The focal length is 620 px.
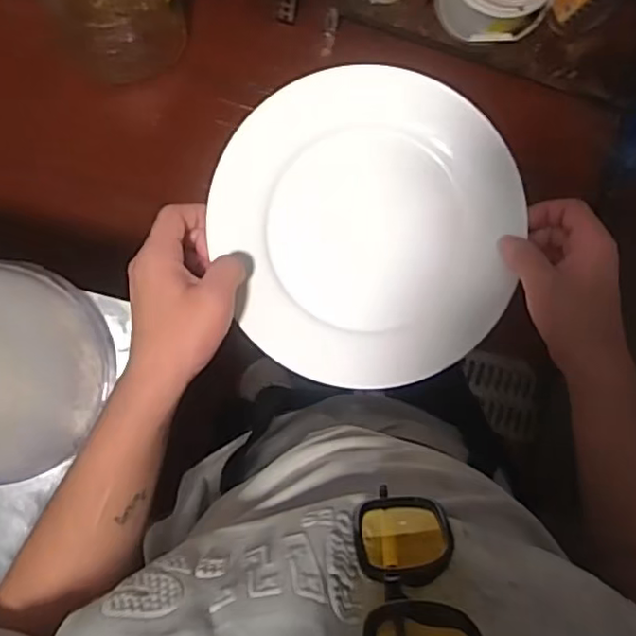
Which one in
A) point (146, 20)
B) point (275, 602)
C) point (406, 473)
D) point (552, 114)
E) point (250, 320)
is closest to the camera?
point (275, 602)

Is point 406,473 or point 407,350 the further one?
point 407,350

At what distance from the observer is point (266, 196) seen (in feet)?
1.630

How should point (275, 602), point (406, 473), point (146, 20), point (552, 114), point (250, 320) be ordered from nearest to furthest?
1. point (275, 602)
2. point (406, 473)
3. point (250, 320)
4. point (552, 114)
5. point (146, 20)

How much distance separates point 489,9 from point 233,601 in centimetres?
125.5

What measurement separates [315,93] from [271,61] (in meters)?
1.176

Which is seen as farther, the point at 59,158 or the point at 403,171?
the point at 59,158

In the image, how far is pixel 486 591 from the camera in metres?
0.273

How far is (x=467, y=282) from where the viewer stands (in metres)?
0.498

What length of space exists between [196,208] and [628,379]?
345mm

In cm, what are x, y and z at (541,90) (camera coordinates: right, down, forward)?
(49.0, -49.6, 135.7)

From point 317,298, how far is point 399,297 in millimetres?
68

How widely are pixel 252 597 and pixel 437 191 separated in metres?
0.349

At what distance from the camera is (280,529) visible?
0.315m

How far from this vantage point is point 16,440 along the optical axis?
1.823 ft

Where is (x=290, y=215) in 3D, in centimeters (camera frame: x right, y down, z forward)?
(-2.2, -8.3, 50.3)

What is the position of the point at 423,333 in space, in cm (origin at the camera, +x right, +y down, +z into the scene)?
(8.7, 1.3, 50.2)

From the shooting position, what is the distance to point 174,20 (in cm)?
146.7

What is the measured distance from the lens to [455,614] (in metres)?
0.234

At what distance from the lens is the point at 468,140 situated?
1.599 ft

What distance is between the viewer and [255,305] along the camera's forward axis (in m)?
0.493

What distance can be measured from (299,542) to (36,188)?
1.588 m

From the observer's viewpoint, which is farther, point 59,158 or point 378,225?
point 59,158
